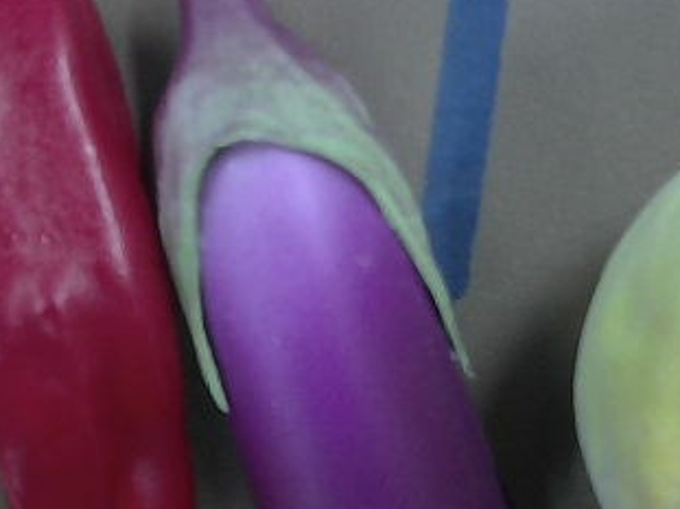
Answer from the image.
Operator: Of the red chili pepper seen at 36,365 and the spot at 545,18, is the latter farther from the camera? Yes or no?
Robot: yes
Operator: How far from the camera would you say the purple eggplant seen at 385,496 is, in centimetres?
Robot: 13.3 centimetres
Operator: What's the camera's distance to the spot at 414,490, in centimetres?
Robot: 13.4 centimetres
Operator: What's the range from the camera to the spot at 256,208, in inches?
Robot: 5.4 inches
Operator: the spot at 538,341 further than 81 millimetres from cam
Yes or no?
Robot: yes
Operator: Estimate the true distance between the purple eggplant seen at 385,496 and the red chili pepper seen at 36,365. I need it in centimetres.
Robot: 5.1 centimetres
